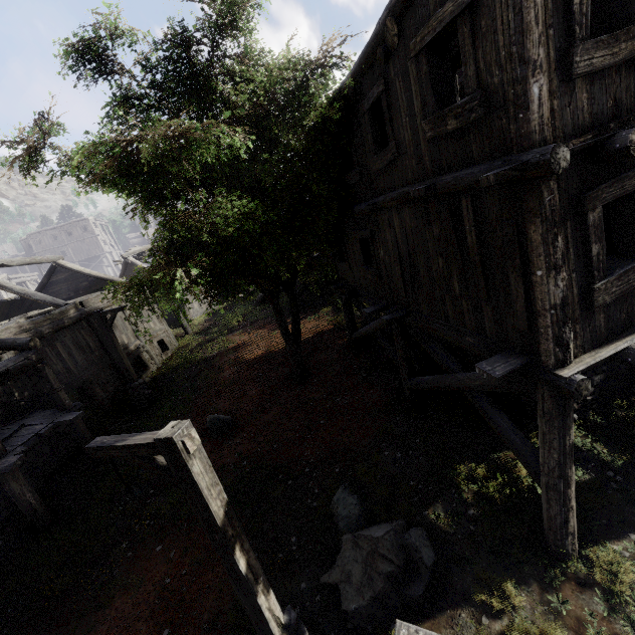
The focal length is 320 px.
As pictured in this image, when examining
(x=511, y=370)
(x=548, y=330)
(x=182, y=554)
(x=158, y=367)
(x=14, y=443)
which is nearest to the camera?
(x=548, y=330)

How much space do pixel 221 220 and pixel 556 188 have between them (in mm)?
5708

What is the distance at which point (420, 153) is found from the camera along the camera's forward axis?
574cm

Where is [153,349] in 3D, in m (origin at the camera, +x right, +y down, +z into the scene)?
(-9.85, 1.91, 19.29)

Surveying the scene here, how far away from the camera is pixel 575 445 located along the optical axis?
707cm

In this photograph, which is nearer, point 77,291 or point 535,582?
point 535,582

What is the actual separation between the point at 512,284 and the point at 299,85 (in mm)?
7109

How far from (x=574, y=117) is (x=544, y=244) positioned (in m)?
1.52

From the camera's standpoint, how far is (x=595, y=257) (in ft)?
13.9

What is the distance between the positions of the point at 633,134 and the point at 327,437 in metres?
9.00

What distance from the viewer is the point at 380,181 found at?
7.52m

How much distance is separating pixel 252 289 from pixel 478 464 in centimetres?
2453

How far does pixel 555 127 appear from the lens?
12.5 feet

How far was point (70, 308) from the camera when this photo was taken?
48.9 feet

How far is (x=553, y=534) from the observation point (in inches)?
207

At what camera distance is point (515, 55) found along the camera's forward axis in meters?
3.57

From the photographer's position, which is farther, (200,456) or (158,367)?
(158,367)

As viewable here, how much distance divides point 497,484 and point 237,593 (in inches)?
215

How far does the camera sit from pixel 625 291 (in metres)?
4.44

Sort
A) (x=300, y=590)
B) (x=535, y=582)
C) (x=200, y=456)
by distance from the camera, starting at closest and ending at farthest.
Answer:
1. (x=200, y=456)
2. (x=535, y=582)
3. (x=300, y=590)

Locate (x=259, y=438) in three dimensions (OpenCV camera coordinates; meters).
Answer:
(-1.93, 4.04, 10.71)

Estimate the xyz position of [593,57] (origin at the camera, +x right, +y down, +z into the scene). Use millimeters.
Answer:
(3156, -2972, 3675)

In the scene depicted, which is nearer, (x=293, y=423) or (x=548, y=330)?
(x=548, y=330)
